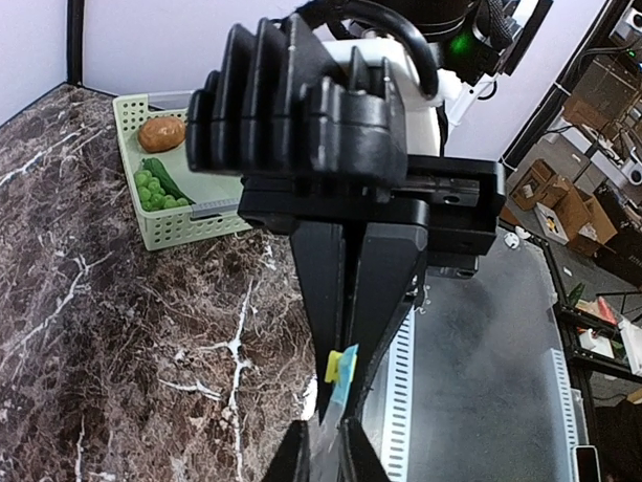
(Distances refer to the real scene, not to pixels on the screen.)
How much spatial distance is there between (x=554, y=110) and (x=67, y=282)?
33.87 inches

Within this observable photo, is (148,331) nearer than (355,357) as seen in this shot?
No

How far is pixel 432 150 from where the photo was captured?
12.2 cm

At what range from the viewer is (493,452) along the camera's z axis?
16.16 inches

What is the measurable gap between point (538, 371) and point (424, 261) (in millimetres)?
590

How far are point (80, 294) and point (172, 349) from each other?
138mm

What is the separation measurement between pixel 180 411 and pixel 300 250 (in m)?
0.309

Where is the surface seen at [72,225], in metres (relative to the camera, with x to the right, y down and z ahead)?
(-0.350, -0.022, 0.424)

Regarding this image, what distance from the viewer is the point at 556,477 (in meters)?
0.402

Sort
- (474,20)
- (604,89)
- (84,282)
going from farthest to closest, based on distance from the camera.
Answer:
(604,89) → (84,282) → (474,20)

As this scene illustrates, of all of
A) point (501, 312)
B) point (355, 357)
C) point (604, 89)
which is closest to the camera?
point (355, 357)

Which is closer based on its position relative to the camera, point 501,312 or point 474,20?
point 474,20

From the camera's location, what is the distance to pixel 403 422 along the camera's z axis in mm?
406

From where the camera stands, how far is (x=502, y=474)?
38.9 cm

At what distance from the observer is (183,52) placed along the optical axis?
64.0cm

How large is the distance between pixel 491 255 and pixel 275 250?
46.8 cm

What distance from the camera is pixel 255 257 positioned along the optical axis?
505 mm

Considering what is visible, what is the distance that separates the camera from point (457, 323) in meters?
0.549

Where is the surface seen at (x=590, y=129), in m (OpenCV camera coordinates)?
(3.055, -1.263, 3.146)

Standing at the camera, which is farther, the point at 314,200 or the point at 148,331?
the point at 148,331

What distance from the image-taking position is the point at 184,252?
1.535ft

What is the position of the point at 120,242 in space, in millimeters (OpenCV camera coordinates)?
(-273, 2, 438)

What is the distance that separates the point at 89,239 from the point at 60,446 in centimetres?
27.5
